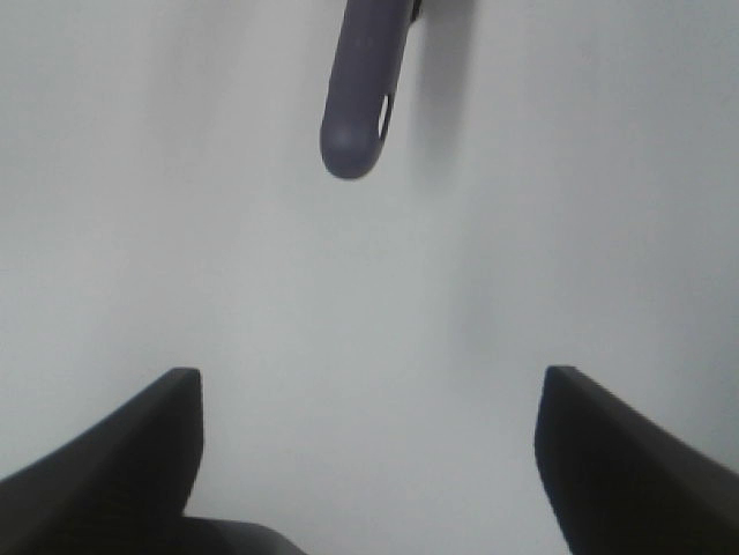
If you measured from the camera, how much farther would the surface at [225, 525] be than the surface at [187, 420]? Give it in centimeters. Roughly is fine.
27 cm more distance.
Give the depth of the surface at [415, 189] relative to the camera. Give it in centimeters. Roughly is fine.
Looks like 38 cm.
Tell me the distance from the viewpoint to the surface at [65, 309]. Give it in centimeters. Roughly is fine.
It's roughly 40 cm from the lens.
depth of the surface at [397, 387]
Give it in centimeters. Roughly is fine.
Approximately 37 cm.
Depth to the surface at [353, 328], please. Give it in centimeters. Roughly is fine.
Looks like 38 cm.
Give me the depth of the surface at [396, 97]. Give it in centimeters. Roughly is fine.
39 cm from the camera.
